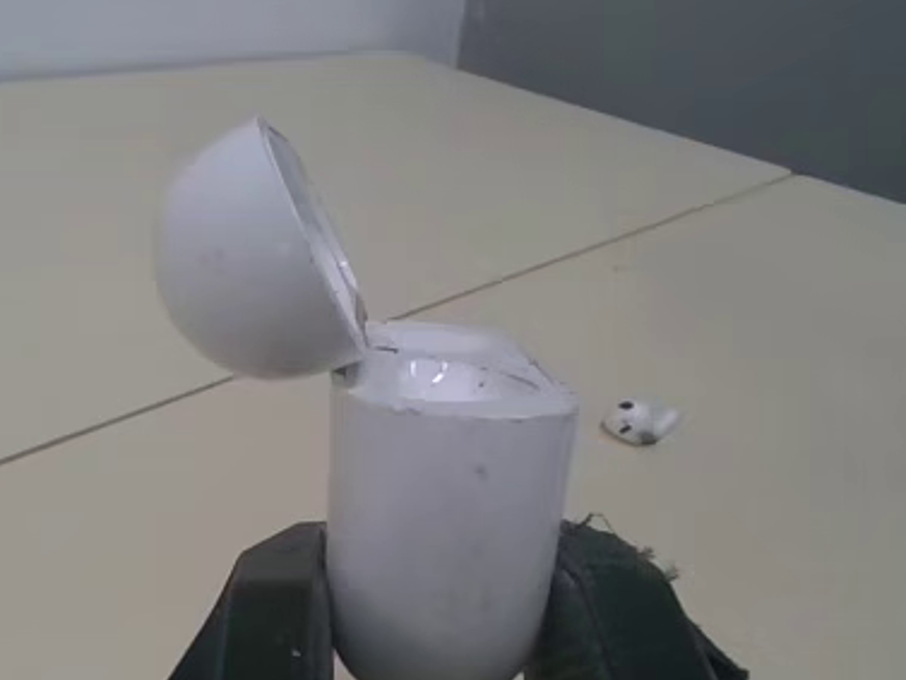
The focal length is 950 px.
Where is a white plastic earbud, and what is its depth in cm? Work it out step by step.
Location: (640, 424)
Edge pixels: (610, 413), (670, 431)
Size in the image = sqrt((670 - 610)^2 + (431 - 413)^2) = 63 px
Real size ≈ 2.1 cm
Distance = focal length * real size / size in the image = 950 * 2.1 / 63 = 31.7 cm
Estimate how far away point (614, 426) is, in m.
0.32
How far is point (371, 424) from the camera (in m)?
0.07
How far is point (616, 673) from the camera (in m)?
0.07
